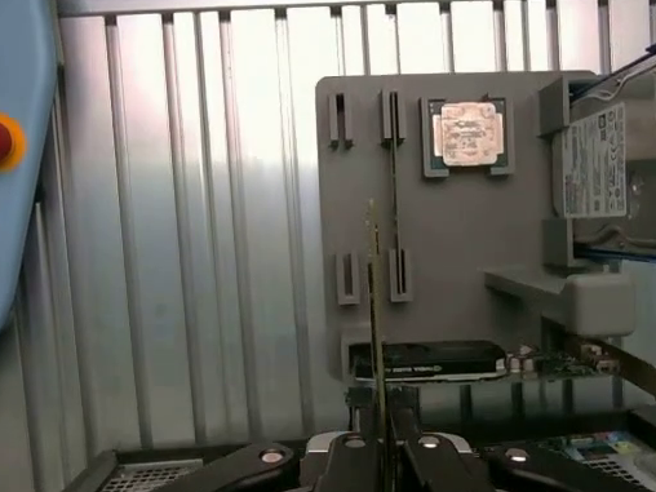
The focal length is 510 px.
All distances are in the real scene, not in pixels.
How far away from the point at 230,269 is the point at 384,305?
0.114 meters

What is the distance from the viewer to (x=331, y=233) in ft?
1.198

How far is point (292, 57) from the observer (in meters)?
0.368

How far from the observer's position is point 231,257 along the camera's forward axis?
1.225 feet

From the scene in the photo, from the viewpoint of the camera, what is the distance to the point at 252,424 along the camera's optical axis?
1.237 ft

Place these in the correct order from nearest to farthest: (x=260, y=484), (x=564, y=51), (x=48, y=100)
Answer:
(x=260, y=484)
(x=48, y=100)
(x=564, y=51)

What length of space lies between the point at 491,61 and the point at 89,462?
40.1cm

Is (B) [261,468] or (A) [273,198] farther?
(A) [273,198]

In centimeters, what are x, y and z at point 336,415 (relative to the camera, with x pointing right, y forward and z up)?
(0.6, 37.7, -12.6)

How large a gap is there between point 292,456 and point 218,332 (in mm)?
285

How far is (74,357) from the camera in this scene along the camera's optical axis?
1.236ft

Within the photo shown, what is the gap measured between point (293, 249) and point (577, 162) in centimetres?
20.1

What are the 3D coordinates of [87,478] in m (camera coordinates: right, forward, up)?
(-0.156, 0.336, -0.151)

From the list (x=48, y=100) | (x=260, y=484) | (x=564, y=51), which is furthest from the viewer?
(x=564, y=51)

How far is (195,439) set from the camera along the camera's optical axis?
1.238 ft

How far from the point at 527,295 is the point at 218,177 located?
0.225 metres

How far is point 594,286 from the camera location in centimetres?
22.8

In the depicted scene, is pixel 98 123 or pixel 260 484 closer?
pixel 260 484

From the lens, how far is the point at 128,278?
0.374 m

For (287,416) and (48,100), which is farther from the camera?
(287,416)

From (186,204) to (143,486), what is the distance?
0.634 feet

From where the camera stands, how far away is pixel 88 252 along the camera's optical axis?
1.226 ft

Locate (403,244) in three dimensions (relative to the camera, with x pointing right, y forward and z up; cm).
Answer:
(5.4, 36.2, 0.1)
